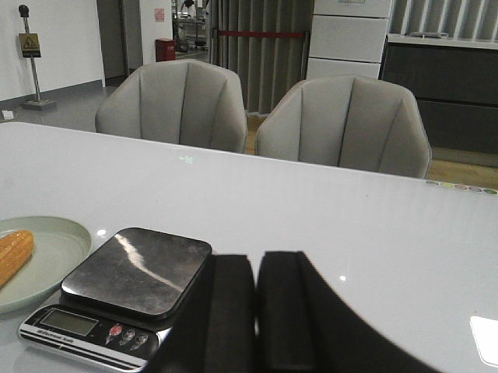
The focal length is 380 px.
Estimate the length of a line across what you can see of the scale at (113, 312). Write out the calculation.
Physical size ~ 19.4 cm
Opposite edges: (71, 358), (185, 238)
Size in pixels = sqrt((185 - 71)**2 + (358 - 238)**2) = 166 px
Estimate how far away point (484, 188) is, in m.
0.806
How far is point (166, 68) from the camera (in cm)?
125.8
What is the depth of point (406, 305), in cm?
47.5
